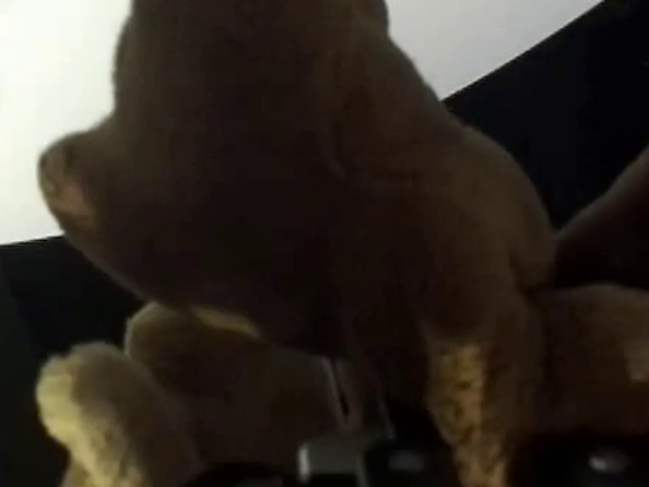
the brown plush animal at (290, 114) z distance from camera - 14.6 centimetres
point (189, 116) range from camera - 14.9 centimetres
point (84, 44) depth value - 52.3 centimetres
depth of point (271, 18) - 14.4 centimetres
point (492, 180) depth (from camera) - 14.8 centimetres
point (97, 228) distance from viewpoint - 15.9 centimetres
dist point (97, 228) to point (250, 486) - 5.7 centimetres
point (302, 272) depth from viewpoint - 15.0 centimetres
